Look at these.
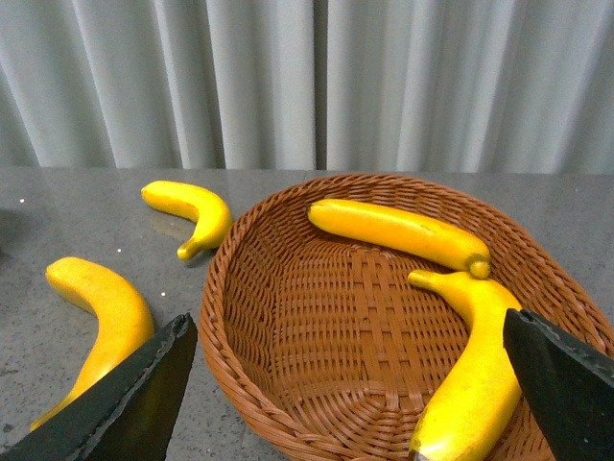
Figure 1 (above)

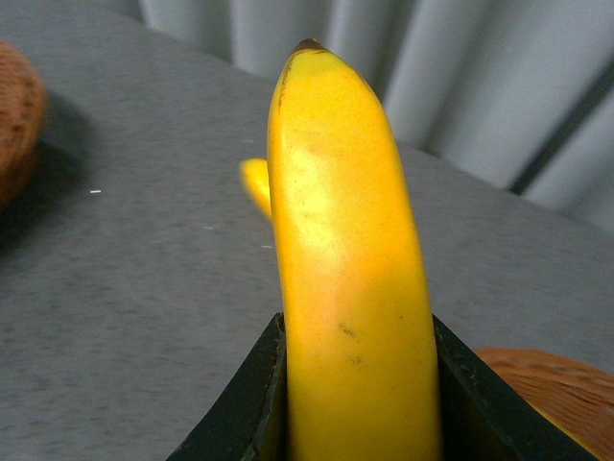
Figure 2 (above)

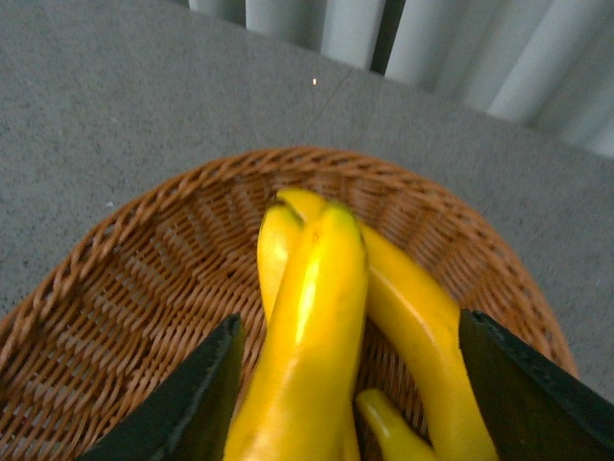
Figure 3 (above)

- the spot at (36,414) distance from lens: 17.7 centimetres.
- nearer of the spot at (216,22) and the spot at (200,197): The spot at (200,197).
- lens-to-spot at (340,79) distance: 41.2 centimetres.
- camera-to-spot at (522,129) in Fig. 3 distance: 39.9 centimetres.
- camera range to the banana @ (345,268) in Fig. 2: 7.3 centimetres.
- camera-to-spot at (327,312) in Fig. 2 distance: 7.2 centimetres.
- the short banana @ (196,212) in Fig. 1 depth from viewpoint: 45.1 centimetres.
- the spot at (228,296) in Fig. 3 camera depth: 24.6 centimetres.
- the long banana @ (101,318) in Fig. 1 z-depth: 28.9 centimetres.
